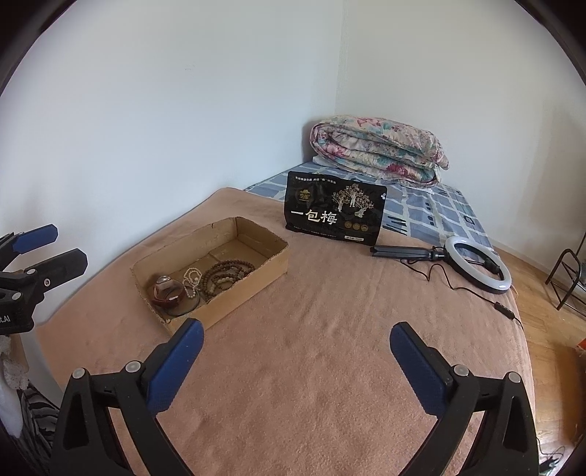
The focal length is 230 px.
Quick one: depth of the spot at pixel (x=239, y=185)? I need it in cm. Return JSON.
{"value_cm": 81.4}
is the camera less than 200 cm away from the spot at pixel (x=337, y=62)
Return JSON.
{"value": true}
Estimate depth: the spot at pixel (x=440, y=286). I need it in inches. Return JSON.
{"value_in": 16.8}
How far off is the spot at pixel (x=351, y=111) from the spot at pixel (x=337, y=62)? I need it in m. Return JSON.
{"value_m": 0.405}
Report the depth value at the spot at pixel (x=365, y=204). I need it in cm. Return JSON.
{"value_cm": 49.1}
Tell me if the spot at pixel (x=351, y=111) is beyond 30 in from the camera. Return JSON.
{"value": true}
